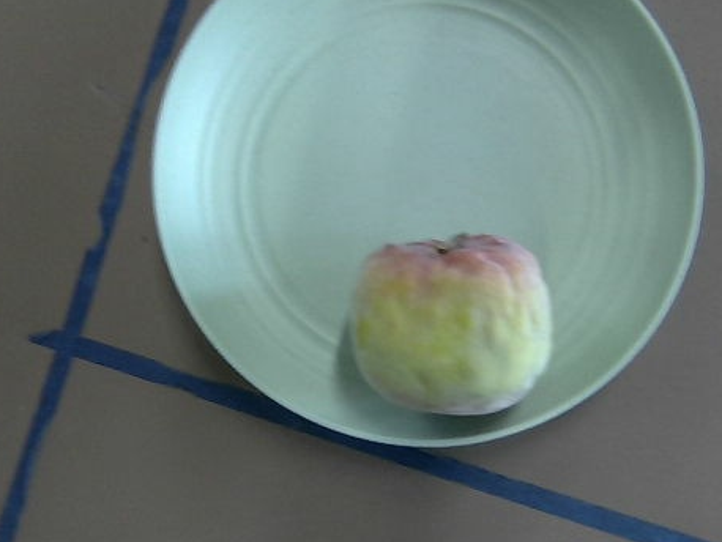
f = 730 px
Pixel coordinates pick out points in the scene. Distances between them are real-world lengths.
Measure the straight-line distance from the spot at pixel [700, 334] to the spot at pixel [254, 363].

194 millimetres

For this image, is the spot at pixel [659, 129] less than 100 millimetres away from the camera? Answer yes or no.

no

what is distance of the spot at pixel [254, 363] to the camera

306 millimetres

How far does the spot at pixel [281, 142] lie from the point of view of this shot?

335 millimetres

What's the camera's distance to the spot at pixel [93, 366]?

343 millimetres

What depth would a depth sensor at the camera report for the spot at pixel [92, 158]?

353 millimetres

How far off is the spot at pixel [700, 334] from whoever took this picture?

315 millimetres

